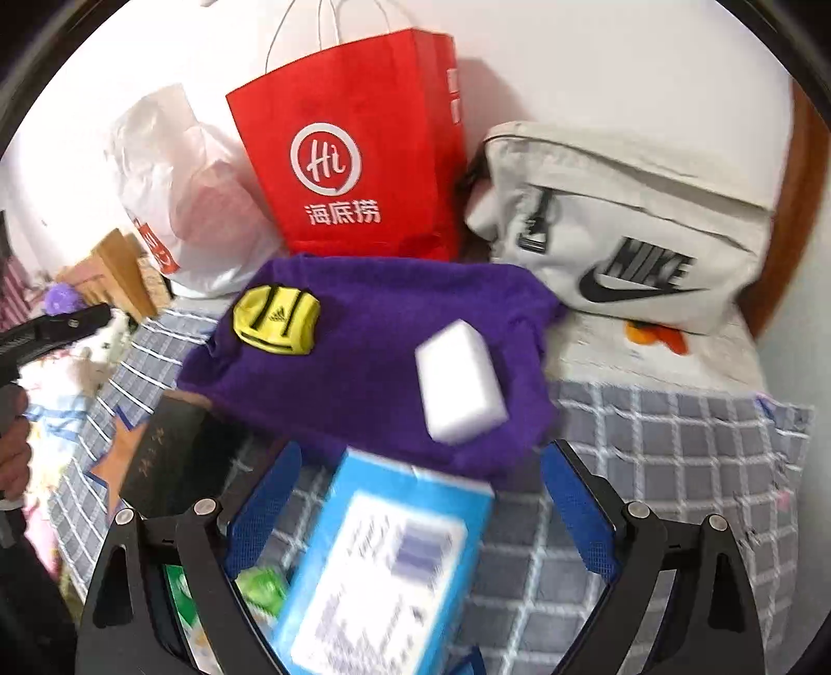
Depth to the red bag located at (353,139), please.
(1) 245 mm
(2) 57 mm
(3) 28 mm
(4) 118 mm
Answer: 1
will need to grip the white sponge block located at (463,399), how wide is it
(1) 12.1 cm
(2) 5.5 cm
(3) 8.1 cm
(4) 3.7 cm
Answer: 2
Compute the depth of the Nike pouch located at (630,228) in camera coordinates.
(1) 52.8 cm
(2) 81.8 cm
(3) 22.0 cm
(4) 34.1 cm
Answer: 3
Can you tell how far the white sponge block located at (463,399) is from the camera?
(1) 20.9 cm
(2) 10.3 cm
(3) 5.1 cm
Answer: 1
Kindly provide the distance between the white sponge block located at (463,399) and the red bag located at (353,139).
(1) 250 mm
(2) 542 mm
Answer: 1
